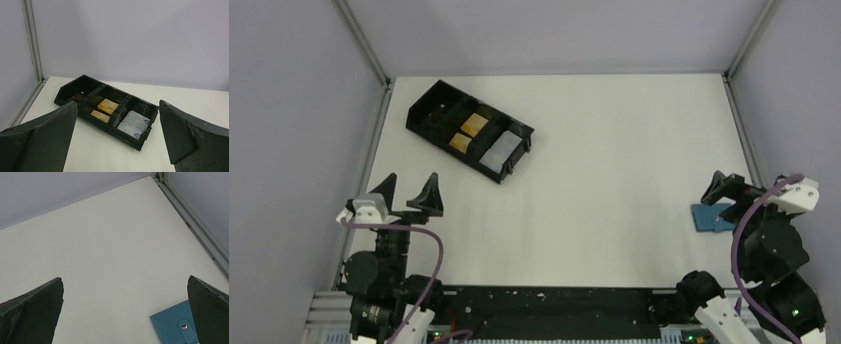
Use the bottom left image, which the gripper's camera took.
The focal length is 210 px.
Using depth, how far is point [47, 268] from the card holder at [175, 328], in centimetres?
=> It comes to 37.3 cm.
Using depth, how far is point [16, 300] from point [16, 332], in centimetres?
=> It comes to 1.7 cm.
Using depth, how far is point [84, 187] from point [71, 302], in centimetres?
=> It comes to 42.0 cm.
